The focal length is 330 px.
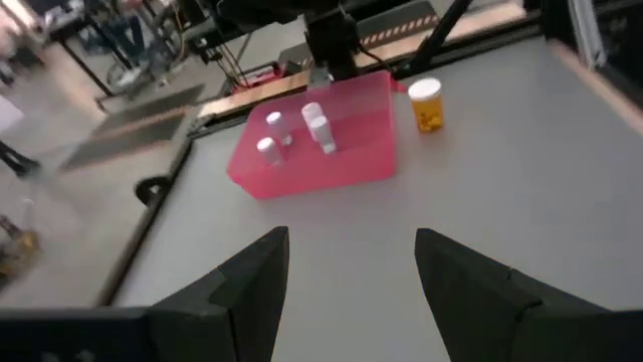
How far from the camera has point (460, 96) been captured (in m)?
0.511

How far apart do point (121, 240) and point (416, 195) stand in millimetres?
2170

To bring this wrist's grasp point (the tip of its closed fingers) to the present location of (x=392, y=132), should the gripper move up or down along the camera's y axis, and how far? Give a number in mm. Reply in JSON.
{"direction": "up", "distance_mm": 86}

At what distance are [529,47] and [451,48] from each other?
0.126 metres

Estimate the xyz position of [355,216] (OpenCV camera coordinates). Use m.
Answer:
(0.040, 0.042, 0.425)

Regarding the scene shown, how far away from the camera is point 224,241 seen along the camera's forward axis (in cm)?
47.8

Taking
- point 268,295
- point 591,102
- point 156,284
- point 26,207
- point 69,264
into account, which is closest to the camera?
point 268,295

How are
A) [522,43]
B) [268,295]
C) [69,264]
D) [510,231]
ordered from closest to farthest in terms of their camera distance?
[268,295] → [510,231] → [522,43] → [69,264]

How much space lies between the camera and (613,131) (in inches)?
14.70

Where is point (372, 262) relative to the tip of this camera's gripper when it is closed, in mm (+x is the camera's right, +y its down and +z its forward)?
(44, 71, 261)

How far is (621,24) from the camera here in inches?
20.42

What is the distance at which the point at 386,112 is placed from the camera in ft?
1.793

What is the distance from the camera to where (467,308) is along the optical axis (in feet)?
0.246

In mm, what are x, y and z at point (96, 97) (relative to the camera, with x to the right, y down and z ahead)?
(-3053, -1169, 4325)

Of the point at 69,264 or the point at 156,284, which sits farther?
the point at 69,264

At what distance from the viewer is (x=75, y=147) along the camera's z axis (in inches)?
134.31

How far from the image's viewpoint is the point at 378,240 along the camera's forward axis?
387 mm

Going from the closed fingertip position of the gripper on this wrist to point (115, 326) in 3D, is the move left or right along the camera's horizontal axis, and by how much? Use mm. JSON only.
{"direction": "left", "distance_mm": 33}

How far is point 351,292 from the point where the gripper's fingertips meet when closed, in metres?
0.266

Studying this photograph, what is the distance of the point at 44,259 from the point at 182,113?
1563 millimetres

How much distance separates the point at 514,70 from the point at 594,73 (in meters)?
0.099

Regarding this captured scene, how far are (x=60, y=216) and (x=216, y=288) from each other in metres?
3.199

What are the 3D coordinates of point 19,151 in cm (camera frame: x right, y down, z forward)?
(-372.0, -40.0, 393.1)

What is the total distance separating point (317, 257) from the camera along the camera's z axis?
0.401m

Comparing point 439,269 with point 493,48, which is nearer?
point 439,269

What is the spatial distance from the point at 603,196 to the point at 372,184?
0.824 feet

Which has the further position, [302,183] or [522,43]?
[522,43]
